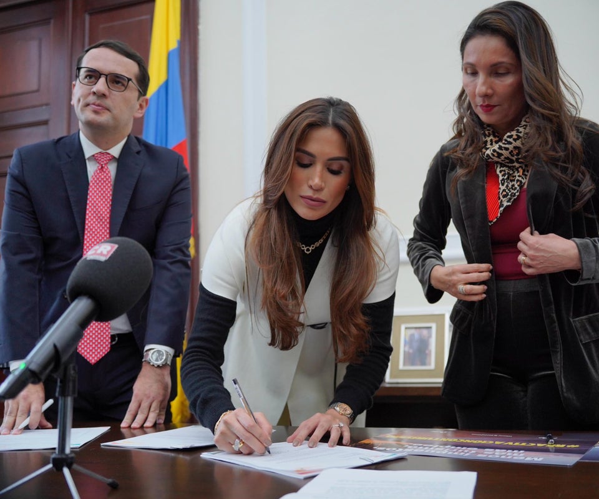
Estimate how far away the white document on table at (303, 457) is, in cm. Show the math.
Opposite edges: (206, 452), (381, 462)
Physical span ≈ 29.2 cm
Span in the image = √((381 - 206)² + (462 - 452)²) = 175 px
Focal length ≈ 720 px
Depth = focal length × physical span / span in the image = 720 × 29.2 / 175 = 120.1 cm
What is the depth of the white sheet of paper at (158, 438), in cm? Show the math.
Opposite edges: (101, 446), (213, 435)
Physical span ≈ 22.8 cm
Span in the image = √((213 - 101)² + (446 - 435)²) = 113 px
Depth = focal length × physical span / span in the image = 720 × 22.8 / 113 = 145.3 cm
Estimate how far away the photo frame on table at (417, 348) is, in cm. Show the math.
Opposite edges: (417, 313), (417, 384)
Physical span ≈ 31.2 cm
Span in the image = 384 - 313 = 71 px
Depth = focal length × physical span / span in the image = 720 × 31.2 / 71 = 316.4 cm
